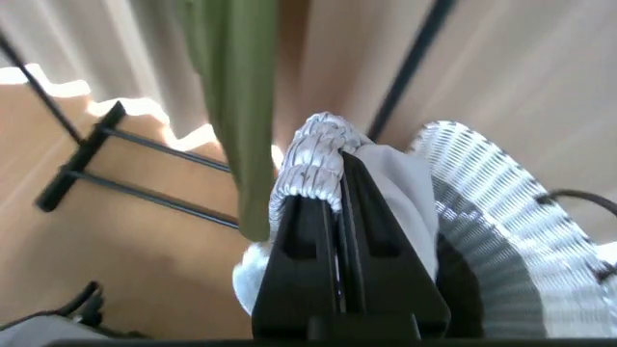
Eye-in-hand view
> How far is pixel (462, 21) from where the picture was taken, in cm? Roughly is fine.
about 52 cm
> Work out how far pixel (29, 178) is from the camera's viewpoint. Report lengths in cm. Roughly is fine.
about 82 cm
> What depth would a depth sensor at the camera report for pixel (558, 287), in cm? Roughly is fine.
about 52 cm
